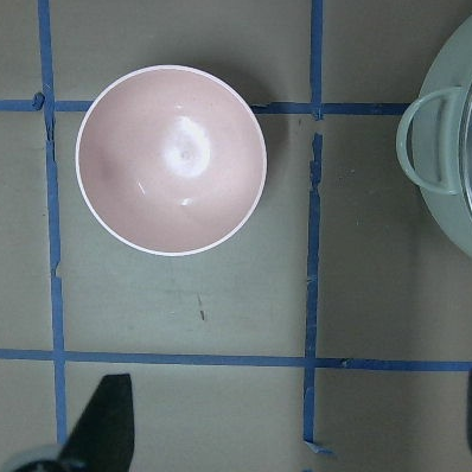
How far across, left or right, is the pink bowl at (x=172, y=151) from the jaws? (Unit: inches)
3.3 in to the left

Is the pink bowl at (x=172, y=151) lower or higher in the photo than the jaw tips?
higher

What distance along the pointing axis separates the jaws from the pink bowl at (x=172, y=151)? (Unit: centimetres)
approximately 33.2 cm

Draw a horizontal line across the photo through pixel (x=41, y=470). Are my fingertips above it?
yes

